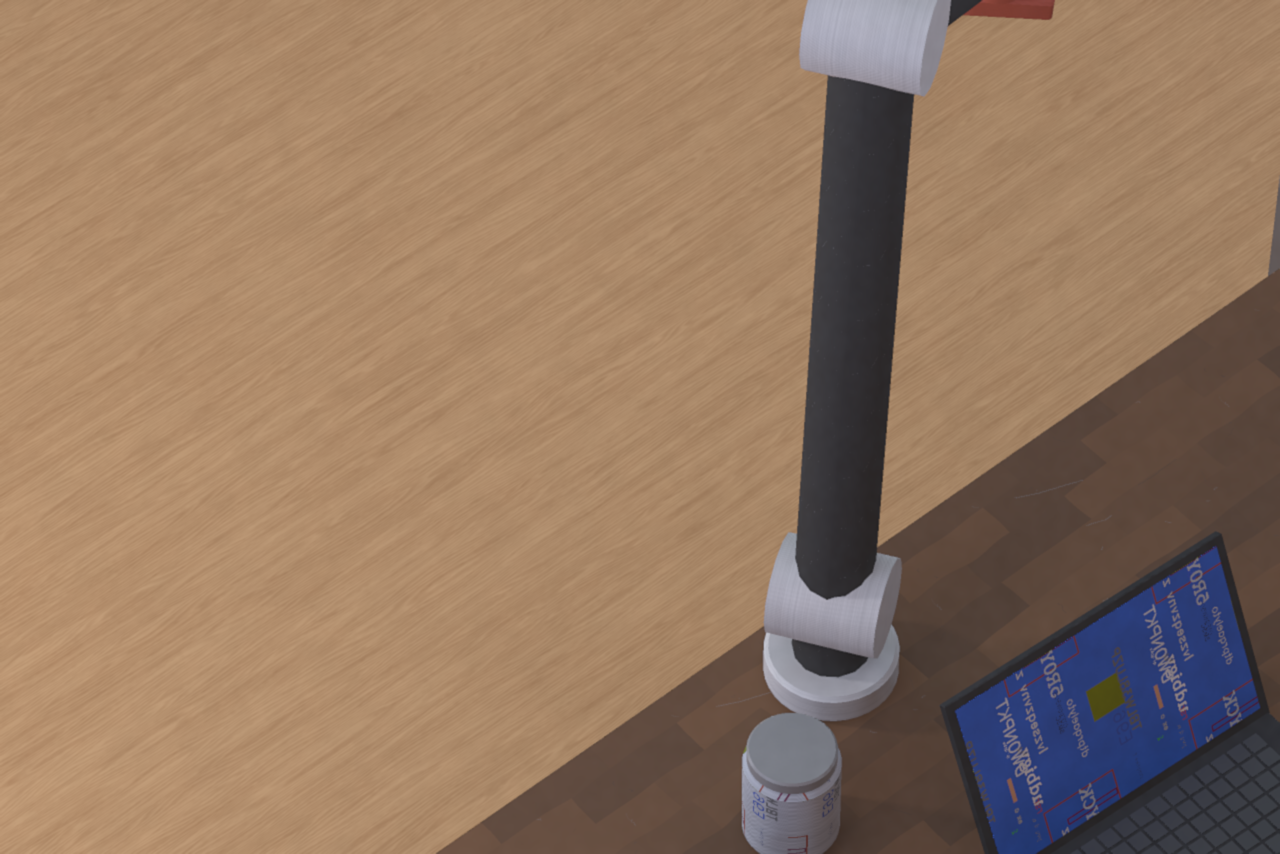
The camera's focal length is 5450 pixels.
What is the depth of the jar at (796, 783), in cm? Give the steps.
Real span ≈ 8.5 cm
Edge pixels: (742, 783), (840, 783)
Span in pixels = 840 - 742 = 98 px
Depth = focal length × real span / span in pixels = 5450 × 8.5 / 98 = 472.7 cm
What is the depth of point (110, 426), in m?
6.10
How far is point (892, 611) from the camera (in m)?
4.90
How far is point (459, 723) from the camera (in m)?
5.83
